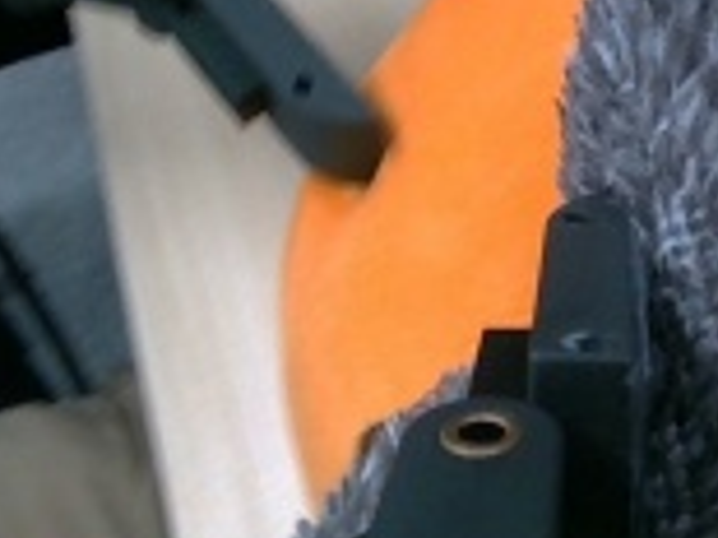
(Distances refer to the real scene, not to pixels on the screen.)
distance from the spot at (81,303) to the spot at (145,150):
111.1 cm
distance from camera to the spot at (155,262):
31.9 cm
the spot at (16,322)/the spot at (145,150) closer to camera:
the spot at (145,150)
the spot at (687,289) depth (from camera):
8.2 cm
